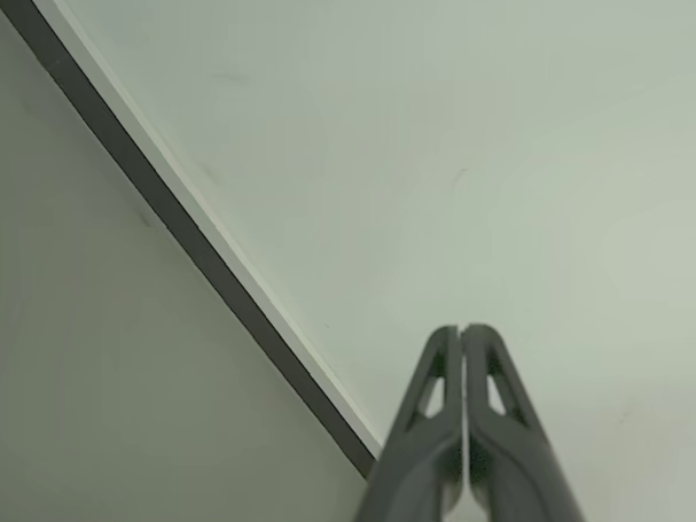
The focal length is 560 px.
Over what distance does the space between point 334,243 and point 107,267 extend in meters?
0.259

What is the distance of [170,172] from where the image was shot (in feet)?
2.403

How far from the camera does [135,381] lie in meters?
0.660

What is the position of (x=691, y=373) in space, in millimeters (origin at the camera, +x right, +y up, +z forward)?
(457, -149, 672)

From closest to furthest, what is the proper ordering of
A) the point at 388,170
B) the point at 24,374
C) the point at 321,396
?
the point at 24,374
the point at 388,170
the point at 321,396

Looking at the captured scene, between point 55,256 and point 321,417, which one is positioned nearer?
point 55,256

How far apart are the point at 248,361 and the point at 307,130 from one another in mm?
339

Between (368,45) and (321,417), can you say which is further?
(321,417)

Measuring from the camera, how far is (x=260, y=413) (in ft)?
2.602

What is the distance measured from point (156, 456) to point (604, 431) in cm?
59.2

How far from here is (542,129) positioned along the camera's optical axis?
590 millimetres

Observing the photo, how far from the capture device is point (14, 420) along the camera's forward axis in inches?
21.35

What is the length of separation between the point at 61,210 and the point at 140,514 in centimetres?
33.6

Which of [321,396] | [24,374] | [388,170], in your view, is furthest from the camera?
[321,396]

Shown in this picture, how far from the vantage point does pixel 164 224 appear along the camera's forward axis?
77.7cm

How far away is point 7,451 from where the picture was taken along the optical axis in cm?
52.6

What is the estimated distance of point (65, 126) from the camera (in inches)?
28.11

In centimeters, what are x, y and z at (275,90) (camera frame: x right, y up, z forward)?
(-7.6, 18.7, 65.3)

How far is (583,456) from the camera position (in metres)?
0.782

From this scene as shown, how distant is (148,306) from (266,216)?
0.176m

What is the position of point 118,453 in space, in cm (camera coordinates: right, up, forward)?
(-23.4, -20.0, 60.9)

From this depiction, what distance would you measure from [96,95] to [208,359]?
338 mm

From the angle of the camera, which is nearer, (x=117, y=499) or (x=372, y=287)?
(x=117, y=499)
